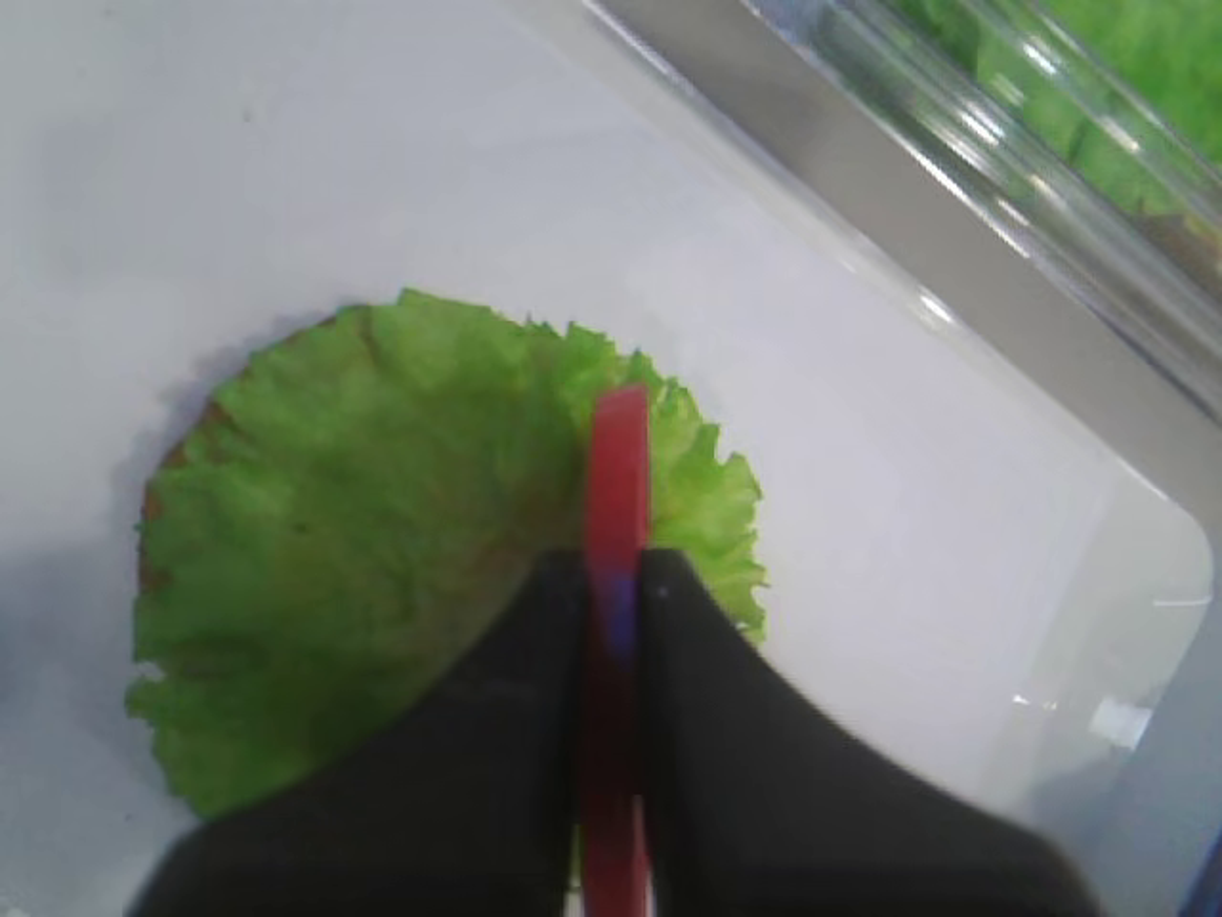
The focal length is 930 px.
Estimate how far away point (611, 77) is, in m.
0.210
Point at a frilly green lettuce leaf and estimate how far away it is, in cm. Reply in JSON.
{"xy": [365, 535], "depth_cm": 17.1}
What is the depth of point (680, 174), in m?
0.214
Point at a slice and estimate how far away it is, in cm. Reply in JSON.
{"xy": [615, 495], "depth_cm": 11.9}
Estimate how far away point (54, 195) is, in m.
0.177
